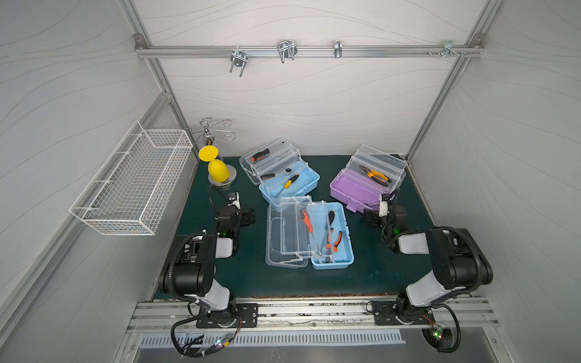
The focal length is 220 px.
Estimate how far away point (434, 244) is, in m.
0.512
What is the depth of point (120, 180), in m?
0.668
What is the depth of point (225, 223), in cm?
72.6
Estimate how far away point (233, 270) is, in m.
0.846
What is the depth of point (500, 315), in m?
0.753
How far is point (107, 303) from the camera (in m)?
0.645
